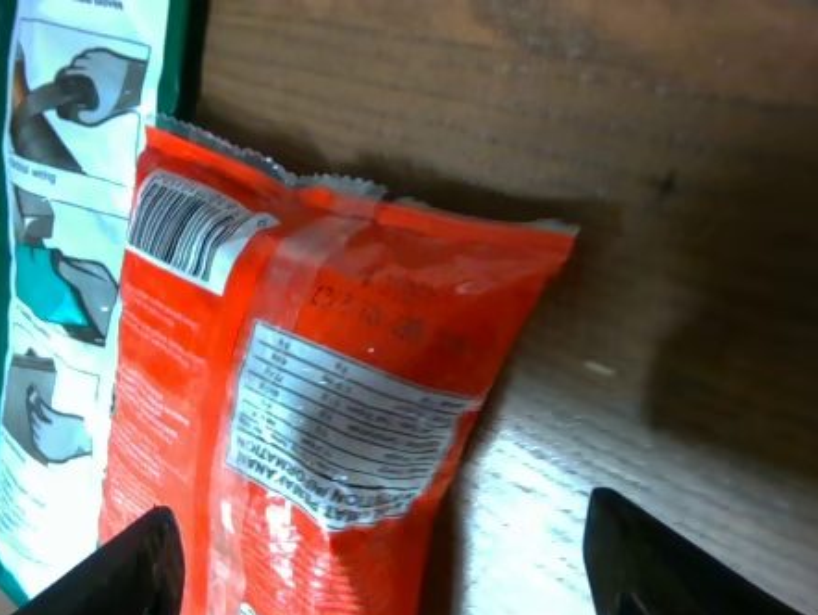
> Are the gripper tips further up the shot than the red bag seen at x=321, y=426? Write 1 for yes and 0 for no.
0
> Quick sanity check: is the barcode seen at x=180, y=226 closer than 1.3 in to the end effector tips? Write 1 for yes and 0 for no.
0
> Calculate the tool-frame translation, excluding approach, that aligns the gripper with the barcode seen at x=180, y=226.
left 1.6 in; up 1.5 in
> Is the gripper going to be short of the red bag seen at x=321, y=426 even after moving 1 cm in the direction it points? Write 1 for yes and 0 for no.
1
